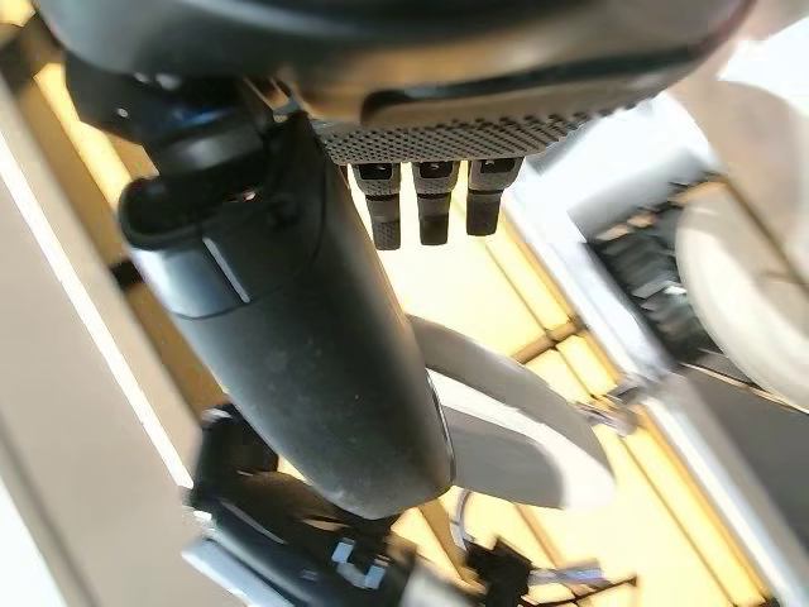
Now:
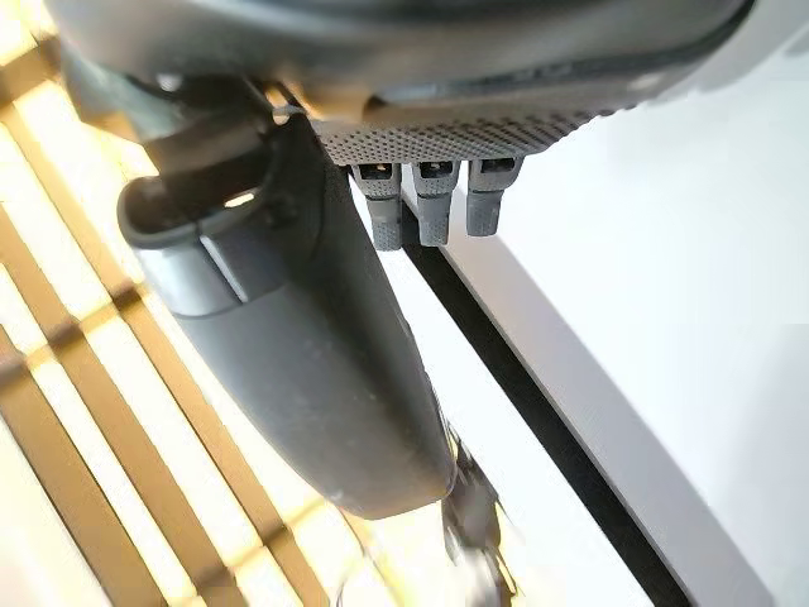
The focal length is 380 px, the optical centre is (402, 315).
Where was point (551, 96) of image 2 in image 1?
on the gripper
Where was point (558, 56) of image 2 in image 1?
on the gripper
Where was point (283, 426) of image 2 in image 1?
on the gripper
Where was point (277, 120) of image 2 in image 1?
on the gripper
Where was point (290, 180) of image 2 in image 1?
on the gripper
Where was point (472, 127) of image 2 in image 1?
on the gripper
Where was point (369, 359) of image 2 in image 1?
on the gripper
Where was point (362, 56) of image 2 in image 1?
on the gripper
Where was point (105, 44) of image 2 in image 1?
on the gripper
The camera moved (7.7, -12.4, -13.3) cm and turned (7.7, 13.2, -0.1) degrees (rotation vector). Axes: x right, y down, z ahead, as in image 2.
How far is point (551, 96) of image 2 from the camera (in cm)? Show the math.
In image 1: it moves with the camera, so can't triangulate
Estimated depth ≈ 5.9 cm
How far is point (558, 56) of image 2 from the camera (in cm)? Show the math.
In image 1: it moves with the camera, so can't triangulate
Estimated depth ≈ 4.8 cm
